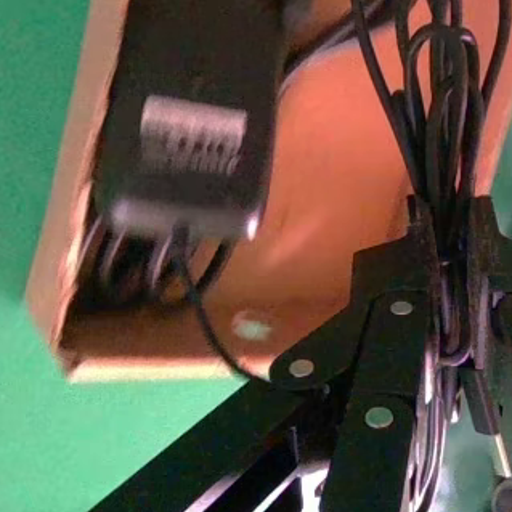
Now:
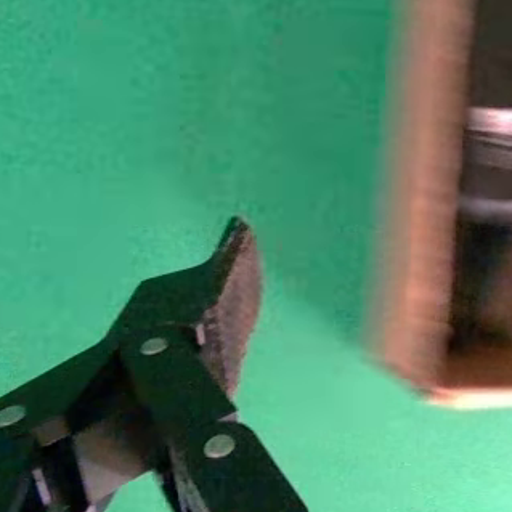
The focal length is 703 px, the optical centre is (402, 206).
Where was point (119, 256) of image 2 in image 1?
out of view
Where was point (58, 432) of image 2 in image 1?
on the gripper
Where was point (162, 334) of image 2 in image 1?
on the gripper
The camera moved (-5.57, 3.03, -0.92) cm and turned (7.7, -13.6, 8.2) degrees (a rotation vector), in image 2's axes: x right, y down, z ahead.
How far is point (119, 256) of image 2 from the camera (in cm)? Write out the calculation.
In image 1: out of view, so can't triangulate
Depth by eye: about 24.2 cm
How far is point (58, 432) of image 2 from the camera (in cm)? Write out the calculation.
In image 1: it moves with the camera, so can't triangulate
Depth by eye: about 9.4 cm
